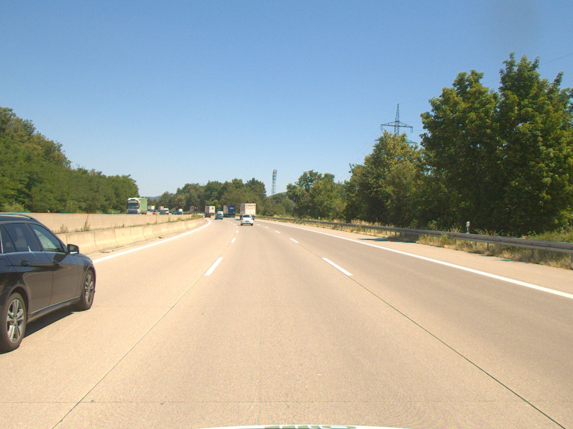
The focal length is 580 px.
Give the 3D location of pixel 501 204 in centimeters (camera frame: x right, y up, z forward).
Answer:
(1233, 54, 3335)

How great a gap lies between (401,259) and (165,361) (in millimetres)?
15586

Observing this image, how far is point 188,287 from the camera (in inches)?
479

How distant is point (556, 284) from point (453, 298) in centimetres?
373

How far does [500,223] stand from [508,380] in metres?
30.5

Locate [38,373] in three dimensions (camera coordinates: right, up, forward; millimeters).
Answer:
(-2430, -1488, 5650)

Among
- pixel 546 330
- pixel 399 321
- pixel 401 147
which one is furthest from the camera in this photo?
pixel 401 147

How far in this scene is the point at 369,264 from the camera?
59.9ft

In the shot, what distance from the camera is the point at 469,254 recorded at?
23.5 metres

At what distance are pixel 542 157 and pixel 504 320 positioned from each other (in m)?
25.8

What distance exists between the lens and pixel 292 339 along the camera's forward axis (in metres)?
7.18

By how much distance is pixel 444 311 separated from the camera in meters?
9.36

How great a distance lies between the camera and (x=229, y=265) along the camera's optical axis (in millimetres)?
17905

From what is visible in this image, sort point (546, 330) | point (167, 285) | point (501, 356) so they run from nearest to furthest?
1. point (501, 356)
2. point (546, 330)
3. point (167, 285)

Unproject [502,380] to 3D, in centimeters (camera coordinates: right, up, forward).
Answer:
(202, -148, 542)

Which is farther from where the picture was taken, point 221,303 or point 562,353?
point 221,303

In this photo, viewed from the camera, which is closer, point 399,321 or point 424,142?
point 399,321

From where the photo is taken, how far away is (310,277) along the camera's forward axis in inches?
567

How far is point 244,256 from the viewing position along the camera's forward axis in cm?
2177

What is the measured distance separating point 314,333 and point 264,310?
6.36 ft

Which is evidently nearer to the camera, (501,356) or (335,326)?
(501,356)

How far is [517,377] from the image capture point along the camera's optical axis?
5.60m

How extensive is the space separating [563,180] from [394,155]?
3144cm
